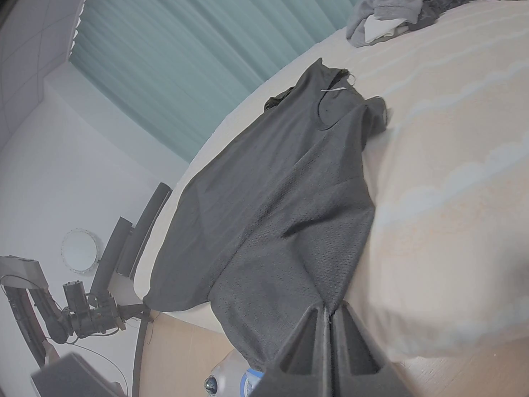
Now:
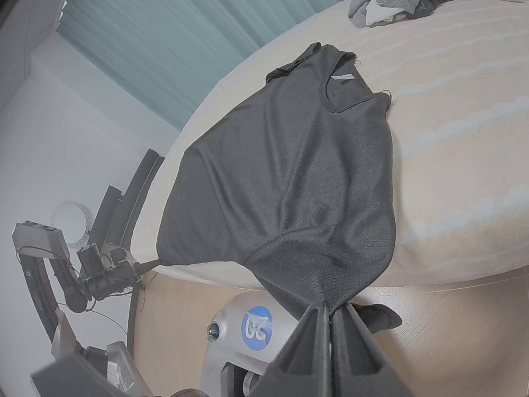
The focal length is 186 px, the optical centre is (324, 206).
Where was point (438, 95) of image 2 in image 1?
[472, 108]
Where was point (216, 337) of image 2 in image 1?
[214, 391]
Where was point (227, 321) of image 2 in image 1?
[226, 377]
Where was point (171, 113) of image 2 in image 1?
[182, 147]
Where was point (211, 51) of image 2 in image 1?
[217, 86]
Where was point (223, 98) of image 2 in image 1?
[225, 132]
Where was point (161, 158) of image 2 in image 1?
[170, 191]
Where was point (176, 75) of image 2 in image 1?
[185, 110]
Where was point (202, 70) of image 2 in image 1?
[210, 106]
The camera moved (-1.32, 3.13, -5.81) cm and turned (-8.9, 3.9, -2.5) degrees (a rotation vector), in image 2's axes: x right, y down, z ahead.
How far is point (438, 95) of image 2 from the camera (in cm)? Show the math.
Same point in image 1: (472, 108)
Lens distortion: too large to triangulate
Depth by eye: about 16.0 cm
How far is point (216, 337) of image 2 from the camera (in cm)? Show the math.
Same point in image 1: (214, 391)
Lens distortion: too large to triangulate
Depth by eye: about 36.5 cm
